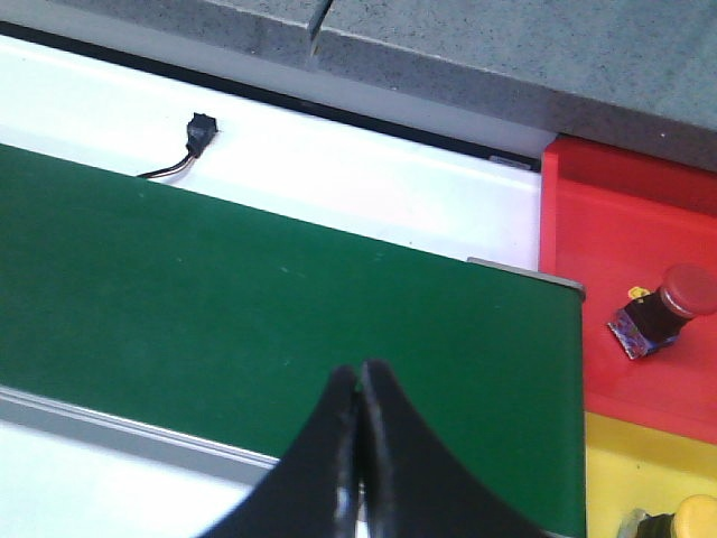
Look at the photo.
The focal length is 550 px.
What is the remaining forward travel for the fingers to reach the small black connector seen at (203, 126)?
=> About 15.1 inches along the axis.
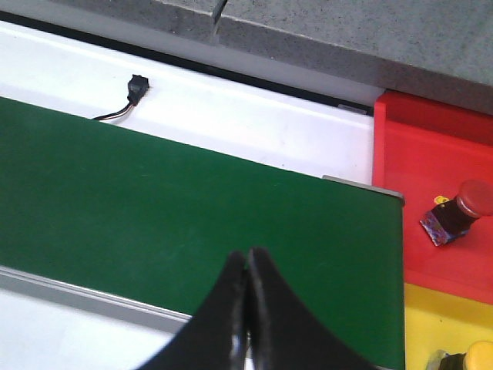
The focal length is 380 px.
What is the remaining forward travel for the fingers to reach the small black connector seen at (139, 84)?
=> About 15.1 inches along the axis.
